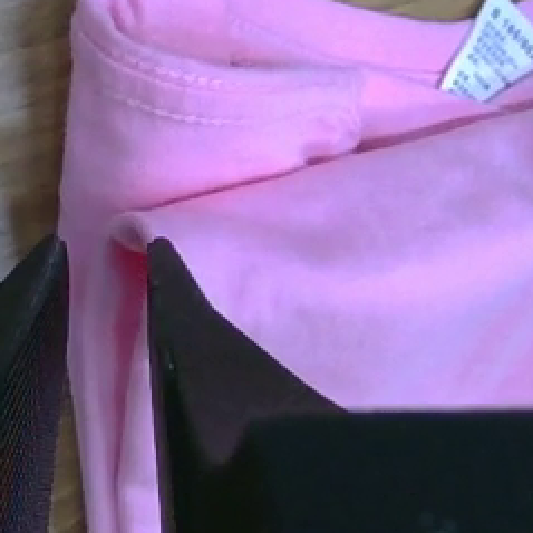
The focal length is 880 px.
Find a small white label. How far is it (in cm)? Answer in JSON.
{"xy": [502, 47], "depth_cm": 24.2}
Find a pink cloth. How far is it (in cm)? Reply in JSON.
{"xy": [429, 248], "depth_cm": 18.7}
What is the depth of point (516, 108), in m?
0.244
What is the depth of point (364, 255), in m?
0.181
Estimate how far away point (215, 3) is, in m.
0.193
